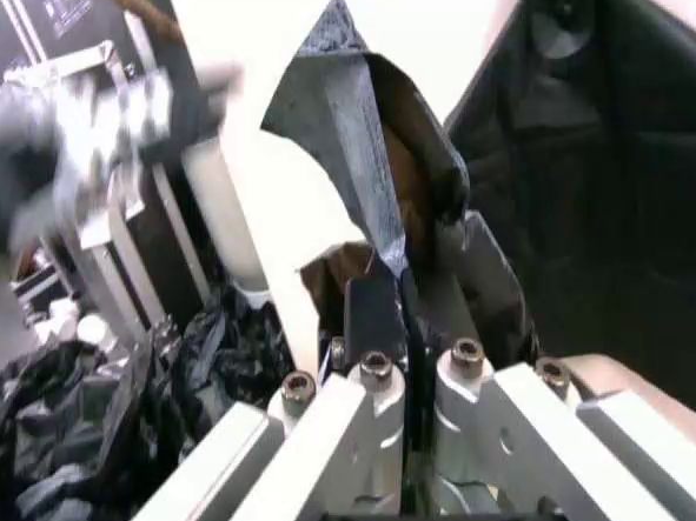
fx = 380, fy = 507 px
The distance from the camera to the bag near column 357, row 152 comes out to 12.0 cm.
In this image, the depth of pixel column 254, row 15 is roughly 58.7 cm.
The camera sees pixel column 298, row 358 at a depth of 89.6 cm.
